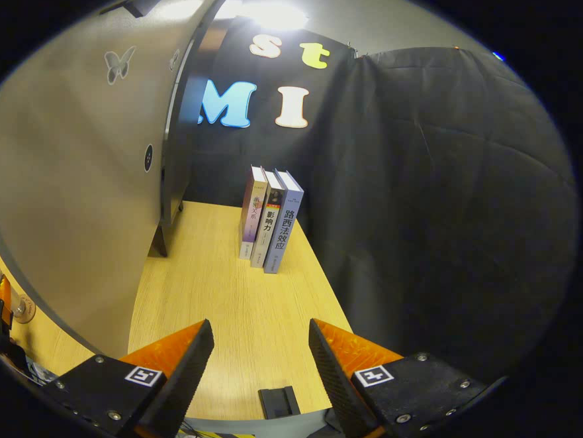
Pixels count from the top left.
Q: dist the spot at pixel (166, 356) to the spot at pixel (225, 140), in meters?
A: 0.888 m
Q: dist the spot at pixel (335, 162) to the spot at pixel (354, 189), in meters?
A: 0.185 m
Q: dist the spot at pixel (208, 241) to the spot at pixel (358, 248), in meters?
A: 0.664 m
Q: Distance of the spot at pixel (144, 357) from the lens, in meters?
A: 0.067 m
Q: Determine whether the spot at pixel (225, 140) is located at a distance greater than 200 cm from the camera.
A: Nope
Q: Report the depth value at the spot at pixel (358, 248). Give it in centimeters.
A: 92.4 cm
